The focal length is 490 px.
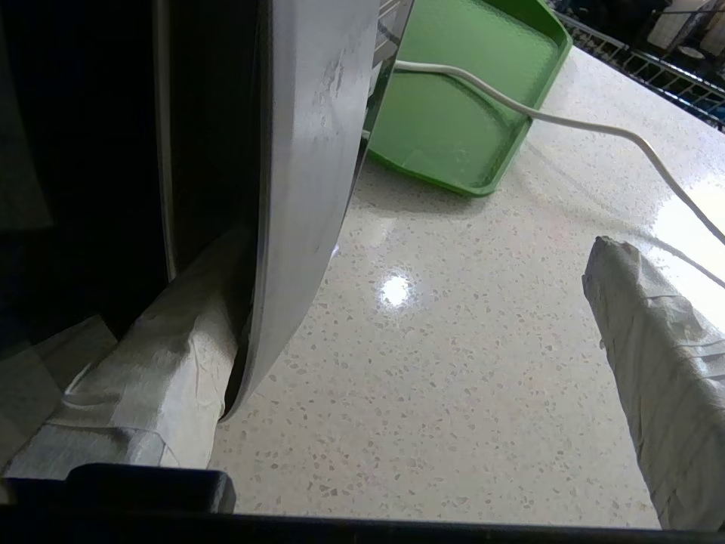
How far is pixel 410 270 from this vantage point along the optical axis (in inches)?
12.43

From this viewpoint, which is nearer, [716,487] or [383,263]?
[716,487]

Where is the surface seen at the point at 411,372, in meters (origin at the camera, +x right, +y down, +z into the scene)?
(0.027, 0.057, 0.273)

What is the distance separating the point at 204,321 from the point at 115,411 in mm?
24

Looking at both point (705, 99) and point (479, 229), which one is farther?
point (705, 99)

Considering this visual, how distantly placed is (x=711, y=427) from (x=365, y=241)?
0.253 m

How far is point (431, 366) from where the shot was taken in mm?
279

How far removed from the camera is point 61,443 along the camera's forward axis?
0.226 ft

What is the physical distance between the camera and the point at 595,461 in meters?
0.277

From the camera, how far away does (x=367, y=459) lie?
0.240 m

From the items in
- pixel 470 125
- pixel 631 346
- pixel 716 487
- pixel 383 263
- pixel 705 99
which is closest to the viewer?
pixel 716 487

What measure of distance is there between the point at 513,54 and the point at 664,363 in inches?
20.01

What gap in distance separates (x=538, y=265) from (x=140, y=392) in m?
0.325

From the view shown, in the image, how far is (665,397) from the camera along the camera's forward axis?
86mm

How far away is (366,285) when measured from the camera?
298mm

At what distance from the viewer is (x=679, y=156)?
508 millimetres

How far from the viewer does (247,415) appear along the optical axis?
0.238 m

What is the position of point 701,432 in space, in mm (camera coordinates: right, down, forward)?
(55, 26, 76)

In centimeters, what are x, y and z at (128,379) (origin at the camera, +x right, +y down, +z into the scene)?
(-3.8, 1.7, 7.9)

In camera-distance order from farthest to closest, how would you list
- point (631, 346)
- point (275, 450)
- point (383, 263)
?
point (383, 263), point (275, 450), point (631, 346)

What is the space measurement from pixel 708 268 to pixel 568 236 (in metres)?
0.144

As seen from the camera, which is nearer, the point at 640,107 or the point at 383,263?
the point at 383,263

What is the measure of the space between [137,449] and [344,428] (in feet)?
0.611
